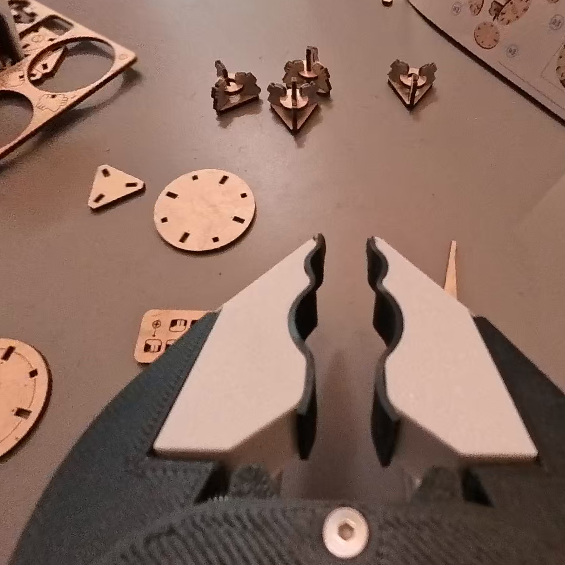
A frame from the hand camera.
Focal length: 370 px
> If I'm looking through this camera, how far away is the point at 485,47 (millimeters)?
234 millimeters.
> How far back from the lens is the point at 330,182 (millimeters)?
214 millimeters.
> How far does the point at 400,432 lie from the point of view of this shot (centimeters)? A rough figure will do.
7 centimeters.
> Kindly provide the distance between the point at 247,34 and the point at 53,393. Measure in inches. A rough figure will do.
10 inches.
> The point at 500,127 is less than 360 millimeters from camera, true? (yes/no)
Yes.
